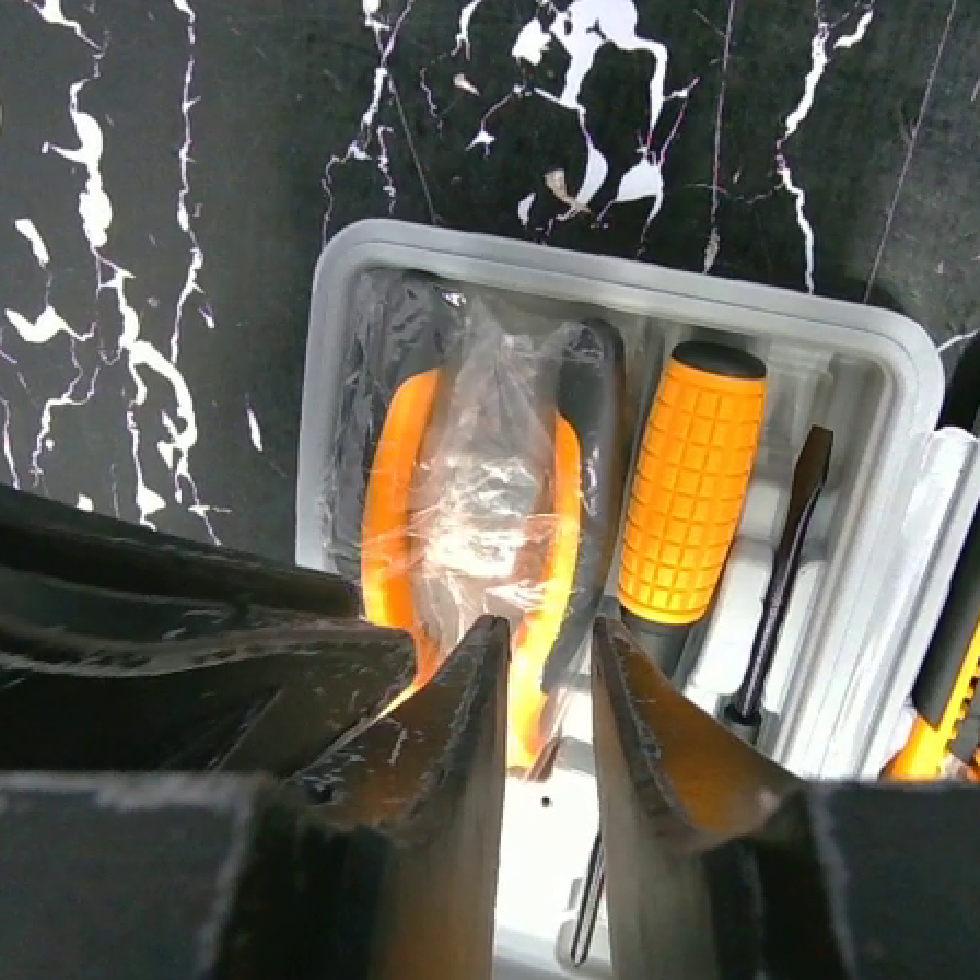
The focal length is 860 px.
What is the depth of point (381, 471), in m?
0.173
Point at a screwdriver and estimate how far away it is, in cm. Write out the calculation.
Pixel: (696, 453)
Opposite edges: (630, 495), (738, 522)
Span in the image = sqrt((738 - 630)**2 + (522 - 495)**2) = 111 px
Actual span ~ 2.2 cm
Distance = focal length * actual span / span in the image = 860 * 2.2 / 111 = 17.0 cm
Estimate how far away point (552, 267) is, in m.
0.157
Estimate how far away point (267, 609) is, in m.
0.132
